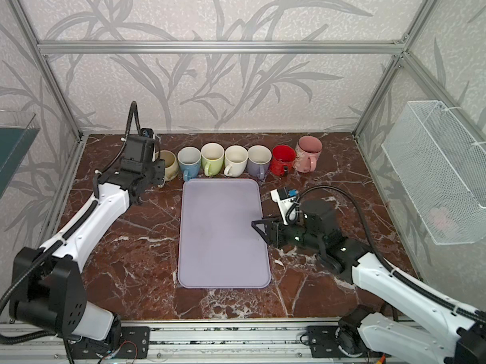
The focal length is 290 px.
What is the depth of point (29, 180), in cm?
96.4
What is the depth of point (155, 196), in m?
1.045
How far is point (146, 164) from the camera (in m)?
0.679
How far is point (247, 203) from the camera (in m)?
1.019
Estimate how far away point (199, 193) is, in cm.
104.2
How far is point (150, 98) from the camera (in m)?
1.152
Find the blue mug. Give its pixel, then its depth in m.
(189, 158), 1.055 m
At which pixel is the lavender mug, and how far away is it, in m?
(259, 156), 1.079 m
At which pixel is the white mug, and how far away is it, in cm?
(235, 156), 107.6 cm
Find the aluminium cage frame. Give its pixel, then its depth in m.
(45, 48), 0.959 m
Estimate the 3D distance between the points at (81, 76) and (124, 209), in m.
0.690
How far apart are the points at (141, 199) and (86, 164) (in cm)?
29.2
